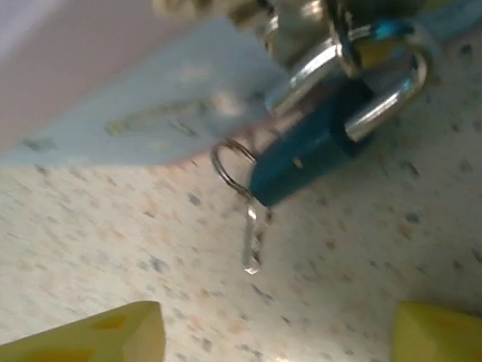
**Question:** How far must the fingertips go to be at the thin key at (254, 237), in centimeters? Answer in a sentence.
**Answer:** The gap between the jaw tips and the thin key at (254, 237) is about 2.9 centimeters.

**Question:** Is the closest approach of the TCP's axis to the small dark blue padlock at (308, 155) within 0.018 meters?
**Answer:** no

